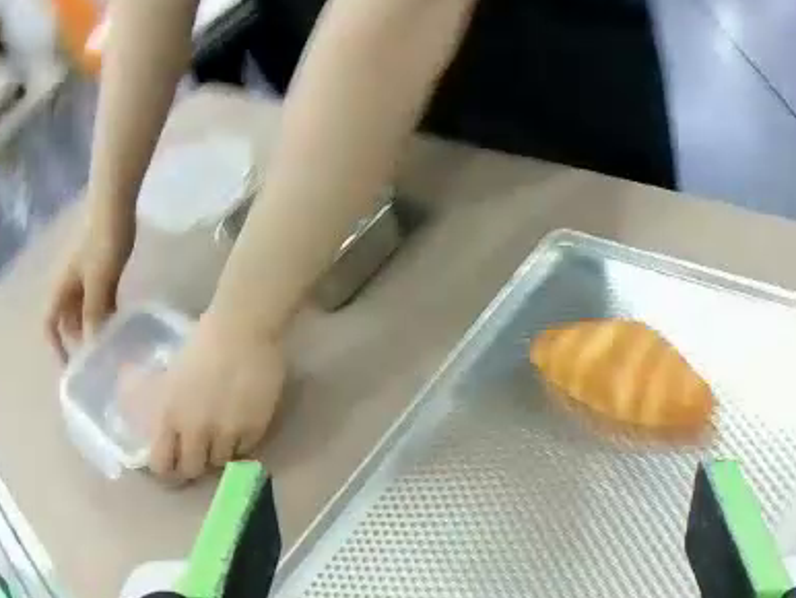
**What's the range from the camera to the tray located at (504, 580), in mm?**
448 millimeters.

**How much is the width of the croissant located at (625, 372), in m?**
0.066 meters.

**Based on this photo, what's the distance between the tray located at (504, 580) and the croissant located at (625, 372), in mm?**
156 millimeters.

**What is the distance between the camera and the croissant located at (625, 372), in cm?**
47.8 centimeters.

